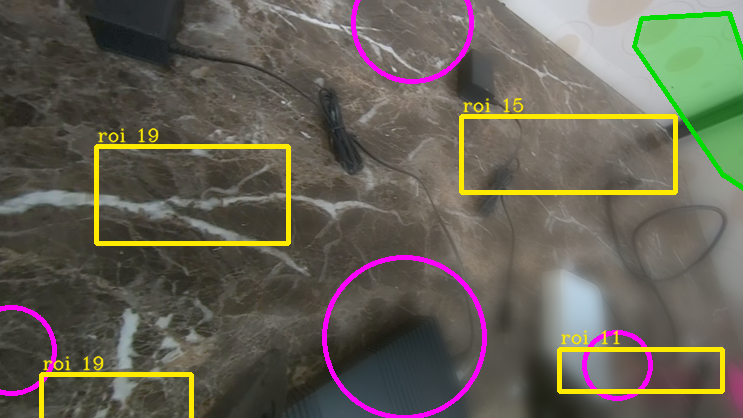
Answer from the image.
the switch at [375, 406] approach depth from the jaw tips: 0.045 m
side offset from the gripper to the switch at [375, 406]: left by 0.017 m
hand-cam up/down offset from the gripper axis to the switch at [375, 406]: down by 0.097 m
